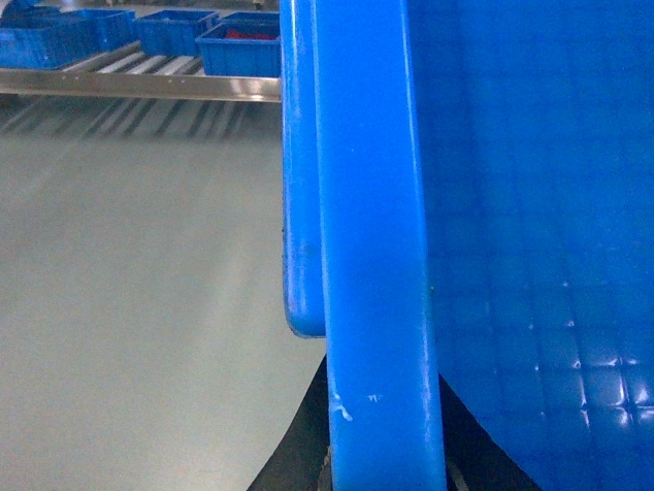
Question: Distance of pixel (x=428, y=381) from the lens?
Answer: Somewhere near 6.1cm.

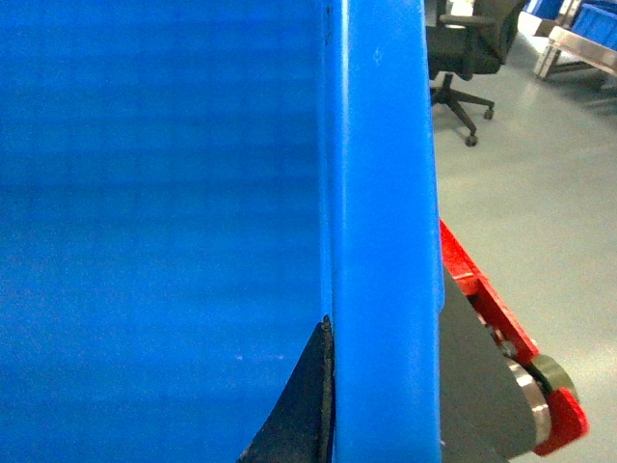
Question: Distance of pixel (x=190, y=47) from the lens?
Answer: Somewhere near 23.1cm.

